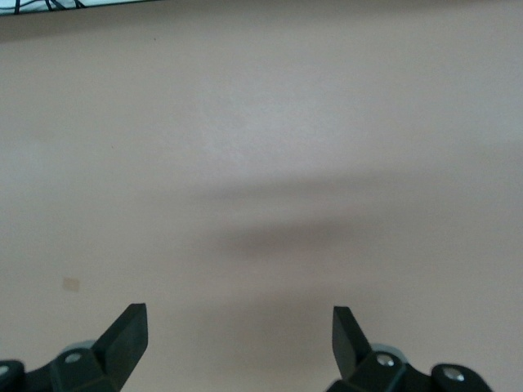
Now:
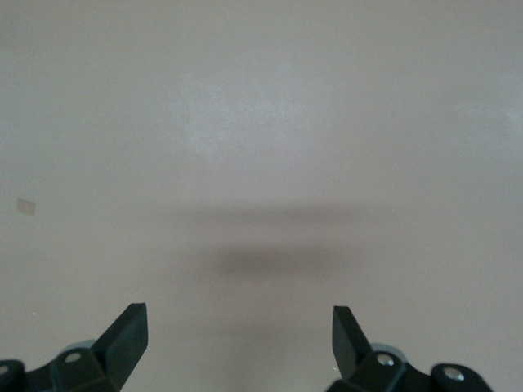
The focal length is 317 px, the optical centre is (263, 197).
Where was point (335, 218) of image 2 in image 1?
[369, 269]
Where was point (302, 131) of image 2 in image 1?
[328, 188]
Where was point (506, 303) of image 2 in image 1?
out of view
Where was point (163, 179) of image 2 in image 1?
[196, 247]
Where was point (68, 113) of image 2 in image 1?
[100, 194]
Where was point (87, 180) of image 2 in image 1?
[124, 255]
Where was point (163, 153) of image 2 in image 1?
[193, 222]
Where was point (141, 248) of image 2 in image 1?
[182, 314]
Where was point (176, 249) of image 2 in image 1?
[216, 312]
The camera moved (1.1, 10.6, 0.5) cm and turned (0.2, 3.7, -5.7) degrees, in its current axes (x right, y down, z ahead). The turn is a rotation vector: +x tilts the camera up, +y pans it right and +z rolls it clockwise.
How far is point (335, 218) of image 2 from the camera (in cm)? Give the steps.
Same point in image 1: (369, 269)
Lens distortion: small
Corrected for the turn = (369, 269) rotated by (-0.2, -3.7, 5.7) degrees = (339, 278)
Parallax in y = 278 - 218 = 60 px
Pixels from centre = 278 - 197 = 81 px
Depth = (focal length * move down - pixels from centre * move ahead) / parallax = (317 * 10.6 - 81 * 0.5) / 60 = (3360.2 - 40.5) / 60 = 3319.7 / 60 = 55.3 cm
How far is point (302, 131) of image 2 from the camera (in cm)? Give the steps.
Same point in image 1: (328, 188)
Lens distortion: small
Corrected for the turn = (328, 188) rotated by (-0.2, -3.7, 5.7) degrees = (307, 195)
Parallax in y = 195 - 131 = 64 px
Pixels from centre = 195 - 197 = -2 px
Depth = (focal length * move down - pixels from centre * move ahead) / parallax = (317 * 10.6 - (-2) * 0.5) / 64 = (3360.2 - (-1)) / 64 = 3361.2 / 64 = 52.5 cm
